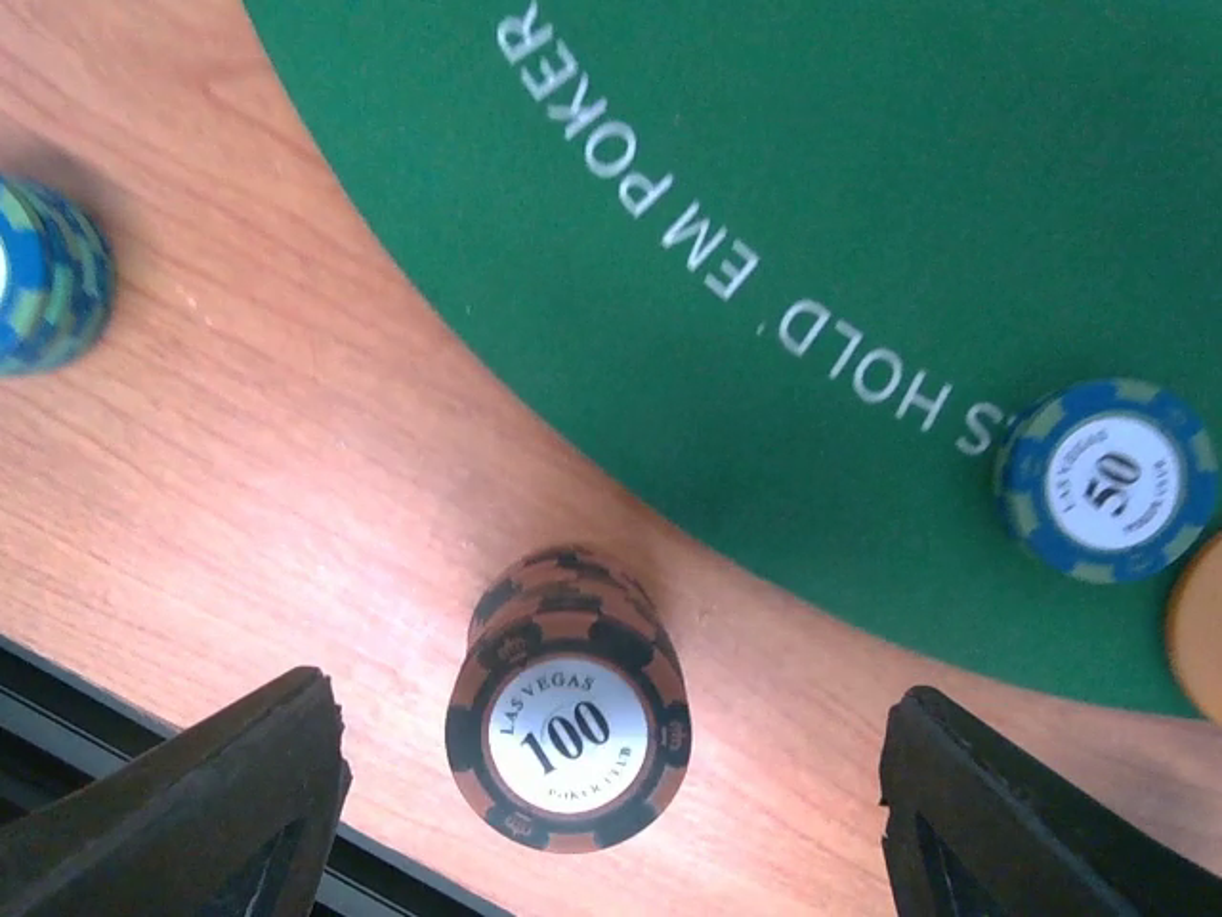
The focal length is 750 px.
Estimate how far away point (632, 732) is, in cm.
11.9
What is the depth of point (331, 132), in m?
0.15
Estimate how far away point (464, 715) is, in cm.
12.0
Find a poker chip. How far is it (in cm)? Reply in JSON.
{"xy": [1110, 469], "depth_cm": 14.4}
